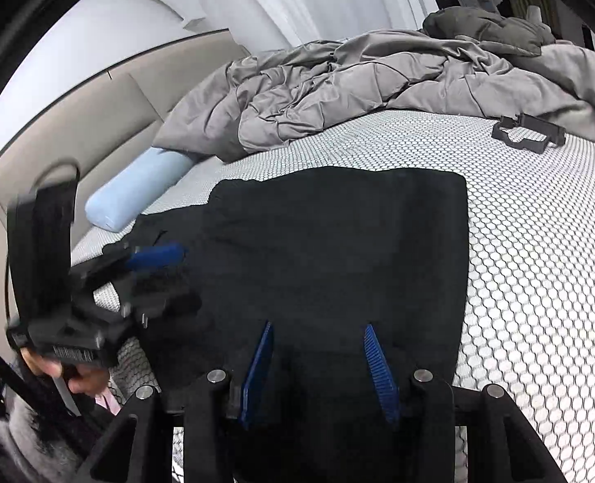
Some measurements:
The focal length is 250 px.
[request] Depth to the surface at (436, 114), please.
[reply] The surface at (436, 114) has a depth from the camera of 42.1 cm.
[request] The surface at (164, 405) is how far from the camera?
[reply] The surface at (164, 405) is at a depth of 6.0 cm.
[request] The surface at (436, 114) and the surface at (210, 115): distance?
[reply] distance from the surface at (436, 114) to the surface at (210, 115) is roughly 65.6 cm
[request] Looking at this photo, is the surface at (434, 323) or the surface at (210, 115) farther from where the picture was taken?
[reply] Between the surface at (434, 323) and the surface at (210, 115), the object deeper in the scene is the surface at (210, 115).
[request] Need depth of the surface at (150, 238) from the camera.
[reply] From where the picture was taken, the surface at (150, 238) is about 39.2 cm away.
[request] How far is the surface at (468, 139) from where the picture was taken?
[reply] The surface at (468, 139) lies at roughly 30.4 cm from the camera.
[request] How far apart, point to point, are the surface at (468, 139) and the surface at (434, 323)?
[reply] The actual distance between the surface at (468, 139) and the surface at (434, 323) is close to 33.2 cm.
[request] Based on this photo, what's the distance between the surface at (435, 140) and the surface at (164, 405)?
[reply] The distance separating the surface at (435, 140) and the surface at (164, 405) is roughly 42.8 cm.
